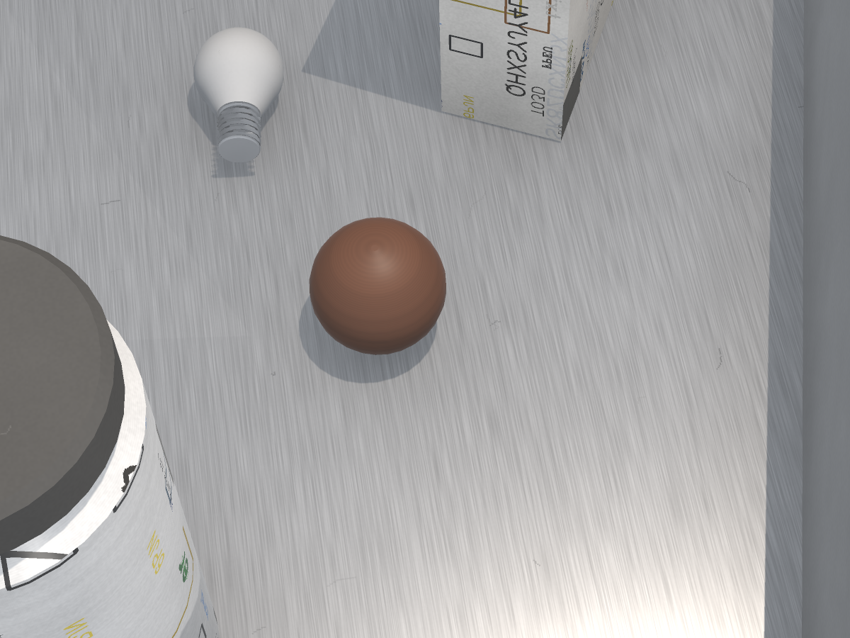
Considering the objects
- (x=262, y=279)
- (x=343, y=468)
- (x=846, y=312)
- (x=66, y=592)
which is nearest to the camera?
(x=66, y=592)

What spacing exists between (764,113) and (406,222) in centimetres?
10.6

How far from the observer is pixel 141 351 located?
472 mm

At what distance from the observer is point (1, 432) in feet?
0.994

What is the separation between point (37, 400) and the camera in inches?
12.04

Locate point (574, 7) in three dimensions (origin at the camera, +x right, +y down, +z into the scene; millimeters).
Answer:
(38, -79, 463)

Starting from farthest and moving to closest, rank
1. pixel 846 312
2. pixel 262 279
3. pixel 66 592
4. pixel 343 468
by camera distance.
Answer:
1. pixel 262 279
2. pixel 343 468
3. pixel 846 312
4. pixel 66 592

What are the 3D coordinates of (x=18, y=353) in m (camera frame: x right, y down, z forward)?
(-0.069, 0.006, 0.311)

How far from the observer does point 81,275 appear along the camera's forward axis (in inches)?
19.09

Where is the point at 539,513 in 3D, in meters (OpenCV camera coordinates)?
(0.028, 0.048, 0.445)

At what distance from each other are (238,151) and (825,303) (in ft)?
0.530

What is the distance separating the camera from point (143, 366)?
470mm

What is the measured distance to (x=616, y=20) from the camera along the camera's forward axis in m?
0.527

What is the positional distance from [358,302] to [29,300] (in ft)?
0.453

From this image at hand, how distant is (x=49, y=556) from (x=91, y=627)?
0.031 m

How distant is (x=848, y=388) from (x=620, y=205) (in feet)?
0.393

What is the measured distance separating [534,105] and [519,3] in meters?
0.039

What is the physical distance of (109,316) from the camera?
0.478 metres

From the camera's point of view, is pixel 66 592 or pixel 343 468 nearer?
pixel 66 592

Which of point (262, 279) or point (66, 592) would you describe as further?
point (262, 279)

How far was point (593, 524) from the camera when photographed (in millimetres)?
443

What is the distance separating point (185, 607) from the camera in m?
0.376
